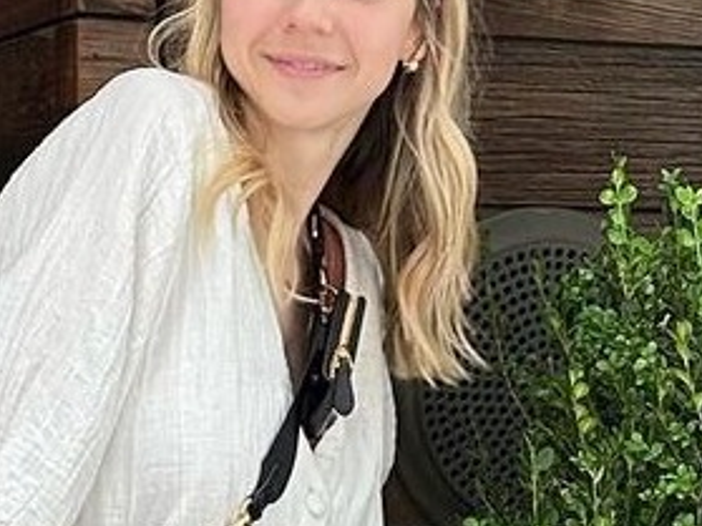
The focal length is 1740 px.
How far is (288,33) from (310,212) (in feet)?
0.73

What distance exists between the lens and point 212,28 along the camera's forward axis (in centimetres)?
154

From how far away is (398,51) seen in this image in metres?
1.57

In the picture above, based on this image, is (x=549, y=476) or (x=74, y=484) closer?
(x=74, y=484)

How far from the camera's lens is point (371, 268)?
1.73 m

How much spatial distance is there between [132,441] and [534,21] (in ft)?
3.47

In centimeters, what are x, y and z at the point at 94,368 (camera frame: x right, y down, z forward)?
(-20, 8, 132)

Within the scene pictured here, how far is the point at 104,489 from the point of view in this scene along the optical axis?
1.39m

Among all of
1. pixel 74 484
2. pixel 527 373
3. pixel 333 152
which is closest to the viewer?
pixel 74 484

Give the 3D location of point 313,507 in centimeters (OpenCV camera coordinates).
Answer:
(-3, 21, 150)

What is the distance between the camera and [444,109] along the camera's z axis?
1.65 metres

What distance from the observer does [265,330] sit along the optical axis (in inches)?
58.9

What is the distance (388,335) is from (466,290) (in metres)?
0.09

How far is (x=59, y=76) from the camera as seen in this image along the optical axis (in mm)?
1994

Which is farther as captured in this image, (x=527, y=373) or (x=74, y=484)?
(x=527, y=373)

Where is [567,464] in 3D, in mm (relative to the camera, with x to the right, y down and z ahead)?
(218, 204, 1766)

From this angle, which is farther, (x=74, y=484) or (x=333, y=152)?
(x=333, y=152)

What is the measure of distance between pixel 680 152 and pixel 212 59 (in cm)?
98

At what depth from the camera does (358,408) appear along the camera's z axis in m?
1.63

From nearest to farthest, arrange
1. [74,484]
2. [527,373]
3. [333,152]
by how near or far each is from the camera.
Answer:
[74,484] → [333,152] → [527,373]

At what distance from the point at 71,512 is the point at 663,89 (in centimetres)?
126

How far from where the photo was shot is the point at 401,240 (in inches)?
67.5

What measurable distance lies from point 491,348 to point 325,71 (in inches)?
32.0
